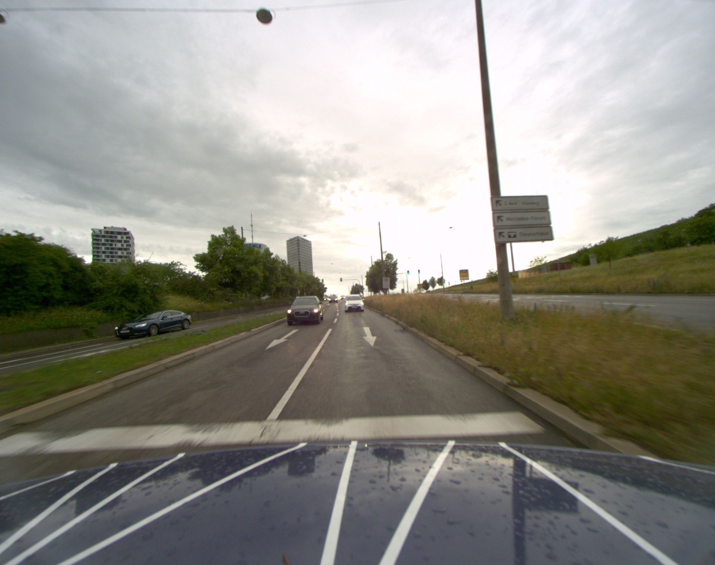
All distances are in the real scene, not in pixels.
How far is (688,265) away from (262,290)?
5280cm

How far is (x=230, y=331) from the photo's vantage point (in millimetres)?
13298

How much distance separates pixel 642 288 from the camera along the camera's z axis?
72.2 ft

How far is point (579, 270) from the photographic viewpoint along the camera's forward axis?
158ft

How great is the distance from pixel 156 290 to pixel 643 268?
5140 cm

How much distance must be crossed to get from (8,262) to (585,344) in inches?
842

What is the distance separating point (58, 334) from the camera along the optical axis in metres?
13.8

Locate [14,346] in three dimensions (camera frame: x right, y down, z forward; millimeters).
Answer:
(-14579, 2714, 11943)

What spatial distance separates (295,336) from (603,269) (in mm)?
49816

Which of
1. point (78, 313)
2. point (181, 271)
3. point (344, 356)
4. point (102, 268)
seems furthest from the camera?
point (181, 271)

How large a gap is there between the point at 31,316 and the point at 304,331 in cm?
1304

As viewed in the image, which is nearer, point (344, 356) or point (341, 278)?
point (344, 356)

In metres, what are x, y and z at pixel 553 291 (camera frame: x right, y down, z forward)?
(21.30, 1.03, 31.60)

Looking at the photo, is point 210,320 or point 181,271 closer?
point 210,320

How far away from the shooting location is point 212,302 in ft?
106

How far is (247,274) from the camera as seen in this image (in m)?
35.9

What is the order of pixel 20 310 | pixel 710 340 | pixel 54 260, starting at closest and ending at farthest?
pixel 710 340, pixel 20 310, pixel 54 260

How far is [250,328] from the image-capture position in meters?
13.8

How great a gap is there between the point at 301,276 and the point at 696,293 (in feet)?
201

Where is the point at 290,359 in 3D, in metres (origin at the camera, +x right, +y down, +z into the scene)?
(-1.80, 2.07, 7.60)

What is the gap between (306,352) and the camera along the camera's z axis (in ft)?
27.9

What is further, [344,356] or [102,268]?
[102,268]

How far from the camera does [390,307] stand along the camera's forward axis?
850 inches
